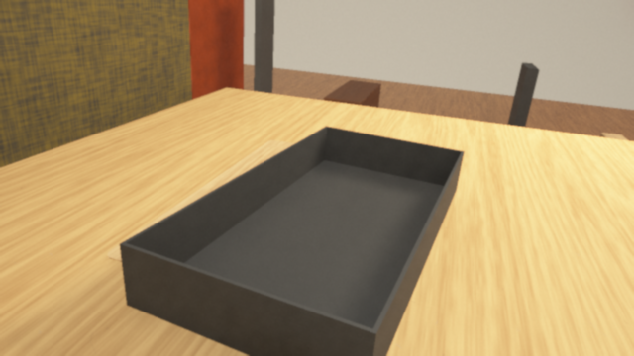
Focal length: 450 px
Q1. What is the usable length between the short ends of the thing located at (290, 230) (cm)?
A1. 34.9

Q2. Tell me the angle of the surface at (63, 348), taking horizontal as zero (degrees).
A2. 0

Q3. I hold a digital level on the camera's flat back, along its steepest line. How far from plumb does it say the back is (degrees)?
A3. 22

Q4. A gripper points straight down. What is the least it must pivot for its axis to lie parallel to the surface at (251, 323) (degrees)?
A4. 0

